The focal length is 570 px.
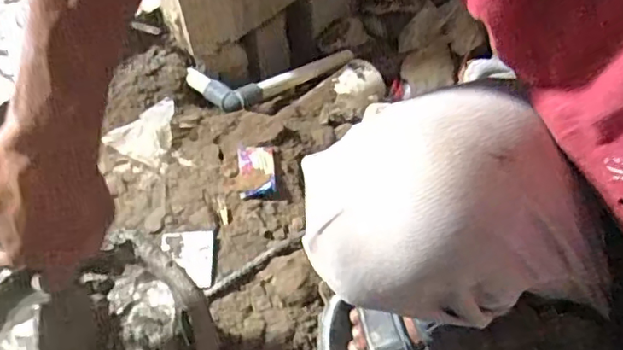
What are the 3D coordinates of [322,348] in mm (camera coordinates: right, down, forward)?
(11, 181, 597)

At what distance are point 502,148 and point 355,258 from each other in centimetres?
9.6

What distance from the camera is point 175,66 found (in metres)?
0.92

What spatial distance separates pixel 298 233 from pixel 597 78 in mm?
451

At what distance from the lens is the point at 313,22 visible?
1.06 m

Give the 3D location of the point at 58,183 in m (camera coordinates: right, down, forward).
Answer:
(-0.166, 0.005, 0.377)

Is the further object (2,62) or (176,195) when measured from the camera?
(2,62)

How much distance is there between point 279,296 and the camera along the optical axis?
668 mm

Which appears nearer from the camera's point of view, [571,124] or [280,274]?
[571,124]

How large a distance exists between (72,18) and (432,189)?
22.7cm

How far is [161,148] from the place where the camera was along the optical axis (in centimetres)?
79.3

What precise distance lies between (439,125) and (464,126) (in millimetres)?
14

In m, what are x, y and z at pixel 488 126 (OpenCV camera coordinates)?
(0.095, -0.026, 0.309)

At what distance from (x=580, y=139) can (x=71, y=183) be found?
12.61 inches

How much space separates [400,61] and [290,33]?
21.0cm

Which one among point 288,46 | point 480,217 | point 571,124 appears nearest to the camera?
point 480,217

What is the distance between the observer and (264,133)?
0.82 meters

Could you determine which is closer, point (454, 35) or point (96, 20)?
point (96, 20)

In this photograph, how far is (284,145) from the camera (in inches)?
32.04

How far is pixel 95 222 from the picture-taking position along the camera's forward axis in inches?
16.22

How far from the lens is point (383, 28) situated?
1.11 metres

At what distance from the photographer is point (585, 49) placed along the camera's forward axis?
28.2cm

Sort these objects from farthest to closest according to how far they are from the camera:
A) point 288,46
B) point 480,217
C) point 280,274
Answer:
point 288,46 > point 280,274 > point 480,217
